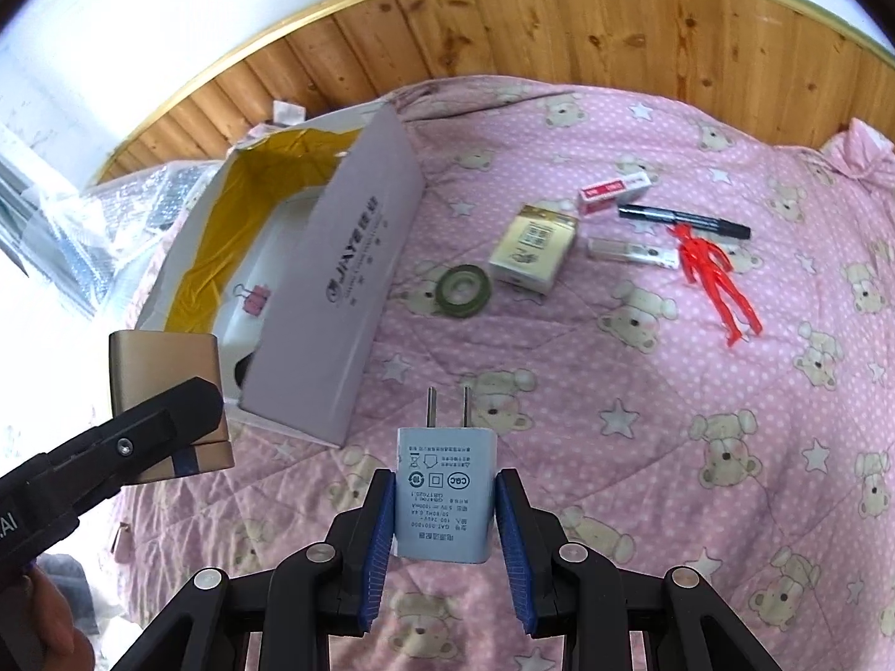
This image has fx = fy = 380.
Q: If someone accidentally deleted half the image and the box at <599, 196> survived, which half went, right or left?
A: left
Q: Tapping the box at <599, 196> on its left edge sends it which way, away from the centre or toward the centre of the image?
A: away from the centre
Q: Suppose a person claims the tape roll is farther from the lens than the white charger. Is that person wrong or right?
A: right
